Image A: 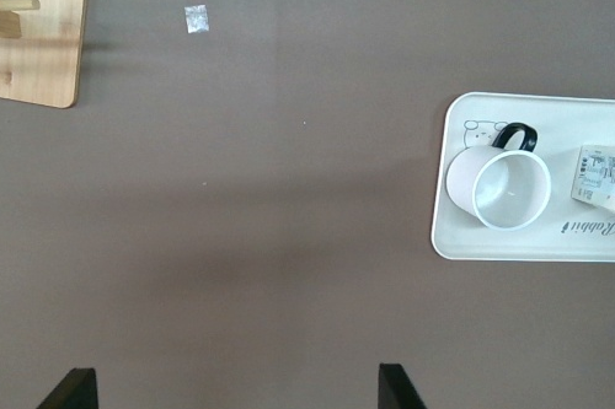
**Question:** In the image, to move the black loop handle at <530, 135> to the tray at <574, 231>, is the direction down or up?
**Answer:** Down

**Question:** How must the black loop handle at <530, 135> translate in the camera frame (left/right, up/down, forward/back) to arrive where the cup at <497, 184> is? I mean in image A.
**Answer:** Left: 0.4 cm, down: 5.5 cm, forward: 7.3 cm

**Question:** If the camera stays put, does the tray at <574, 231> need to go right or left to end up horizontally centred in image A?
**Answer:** Left

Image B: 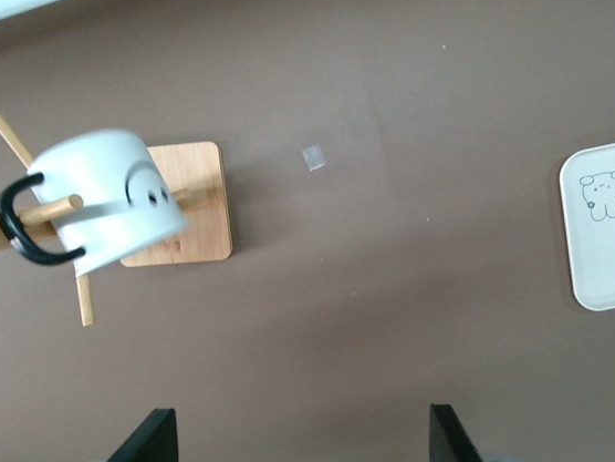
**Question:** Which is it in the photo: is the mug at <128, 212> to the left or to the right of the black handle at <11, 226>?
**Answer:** Right

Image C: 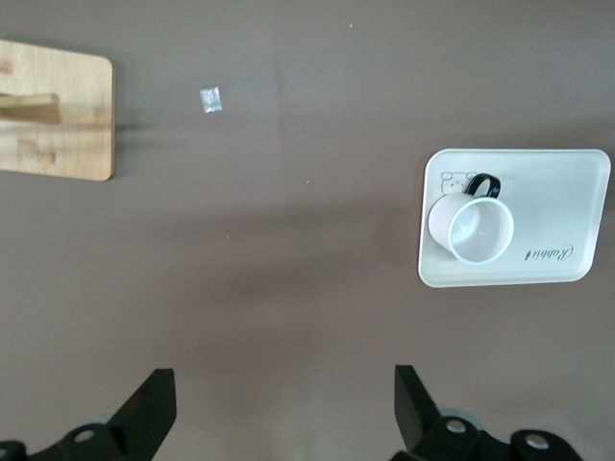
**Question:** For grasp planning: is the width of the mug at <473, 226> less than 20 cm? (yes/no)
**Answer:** Yes

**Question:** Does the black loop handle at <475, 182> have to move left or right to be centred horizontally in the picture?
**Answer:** Left

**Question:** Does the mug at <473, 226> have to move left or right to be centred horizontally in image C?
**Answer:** Left

